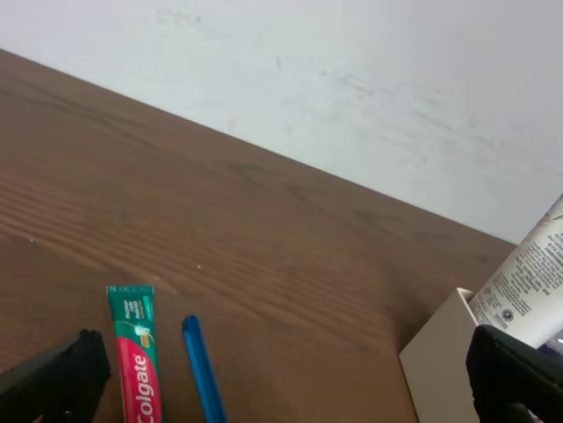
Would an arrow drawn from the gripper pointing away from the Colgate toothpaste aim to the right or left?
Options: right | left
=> right
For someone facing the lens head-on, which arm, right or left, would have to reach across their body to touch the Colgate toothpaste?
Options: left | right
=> left
